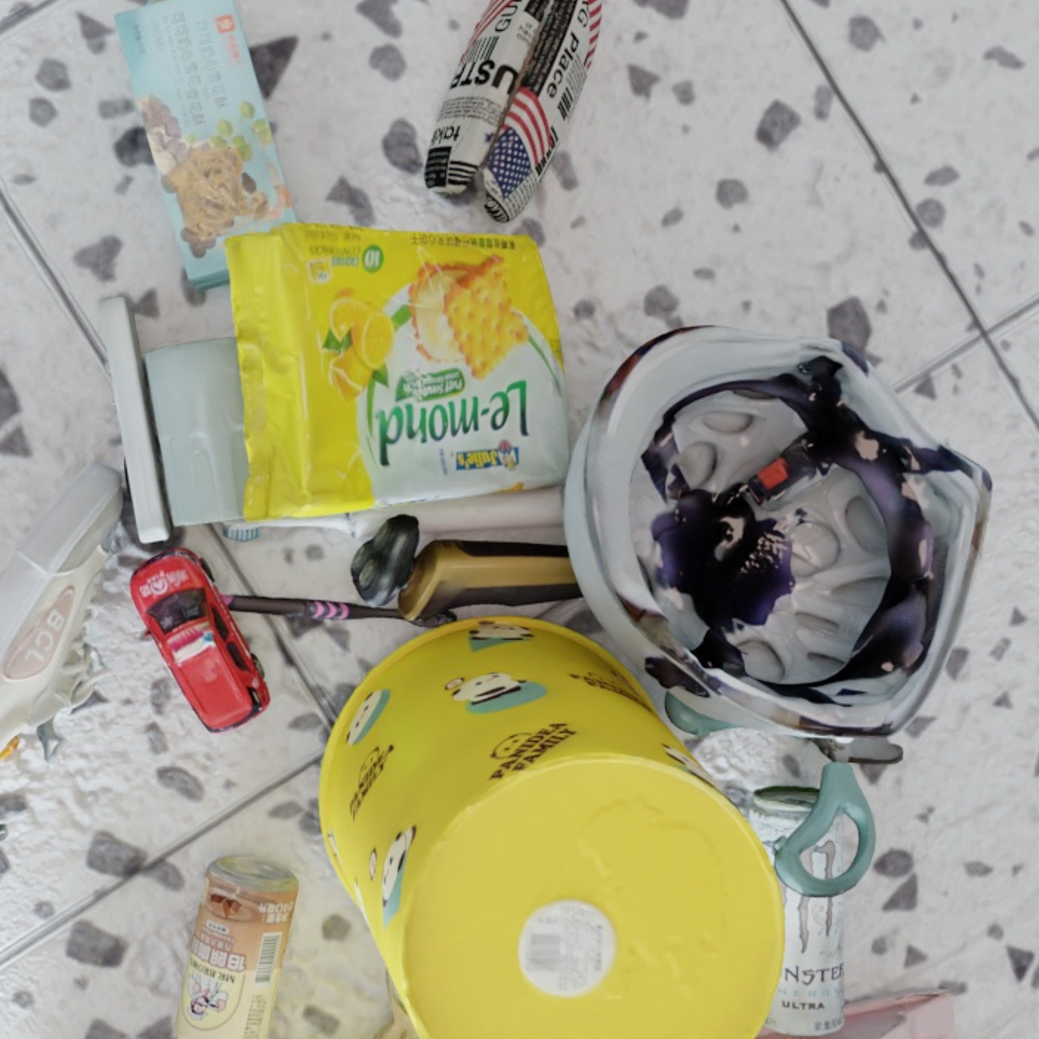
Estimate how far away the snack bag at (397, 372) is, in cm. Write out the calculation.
Edges: (237, 367), (563, 367)
Physical size across the line of sight ≈ 19.1 cm
Apparent size = 563 - 237 = 326 px
Focal length ≈ 1360 px
Depth = focal length · physical size / apparent size = 1360 · 19.1 / 326 = 79.7 cm
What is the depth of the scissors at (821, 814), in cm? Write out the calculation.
Edges: (671, 693), (812, 896)
Physical size across the line of sight ≈ 15.2 cm
Apparent size = √((812 - 671)² + (896 - 693)²) = 247 px
Depth = focal length · physical size / apparent size = 1360 · 15.2 / 247 = 83.7 cm
